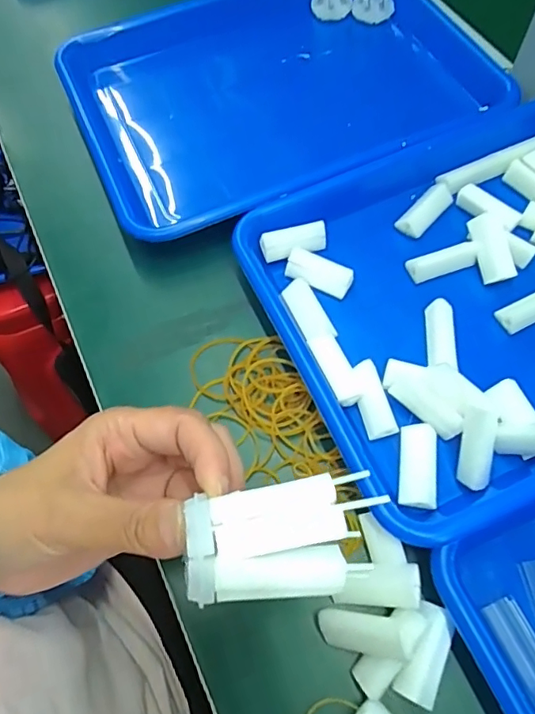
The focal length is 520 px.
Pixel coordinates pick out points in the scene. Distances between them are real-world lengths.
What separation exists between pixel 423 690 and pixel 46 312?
0.636m

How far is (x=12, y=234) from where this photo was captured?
2.418 feet

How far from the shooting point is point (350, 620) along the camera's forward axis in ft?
0.845

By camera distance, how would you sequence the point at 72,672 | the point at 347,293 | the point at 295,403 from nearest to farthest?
the point at 72,672 < the point at 295,403 < the point at 347,293

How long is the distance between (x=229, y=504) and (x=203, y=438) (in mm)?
31

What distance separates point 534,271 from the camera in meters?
0.357

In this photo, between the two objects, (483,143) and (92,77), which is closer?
(483,143)

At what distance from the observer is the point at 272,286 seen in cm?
35.9

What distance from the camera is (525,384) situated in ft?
1.083

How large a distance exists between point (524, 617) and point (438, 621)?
0.048m

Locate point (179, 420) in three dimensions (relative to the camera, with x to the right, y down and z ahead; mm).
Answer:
(-37, 26, 215)

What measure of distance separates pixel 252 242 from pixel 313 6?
28.7 centimetres

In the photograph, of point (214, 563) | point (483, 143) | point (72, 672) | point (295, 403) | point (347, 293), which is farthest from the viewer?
point (483, 143)

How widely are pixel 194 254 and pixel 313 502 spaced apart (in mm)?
245

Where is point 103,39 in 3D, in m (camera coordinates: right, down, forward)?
(-0.147, -0.285, 0.466)

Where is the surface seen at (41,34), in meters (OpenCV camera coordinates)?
(-0.257, -0.367, 0.591)

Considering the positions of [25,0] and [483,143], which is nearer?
[483,143]

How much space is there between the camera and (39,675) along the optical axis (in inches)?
9.45

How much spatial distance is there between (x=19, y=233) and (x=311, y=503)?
0.704 meters

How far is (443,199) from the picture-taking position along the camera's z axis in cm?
38.3

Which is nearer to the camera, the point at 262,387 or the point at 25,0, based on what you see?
the point at 262,387

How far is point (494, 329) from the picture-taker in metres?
0.347

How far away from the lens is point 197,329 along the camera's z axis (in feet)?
1.172
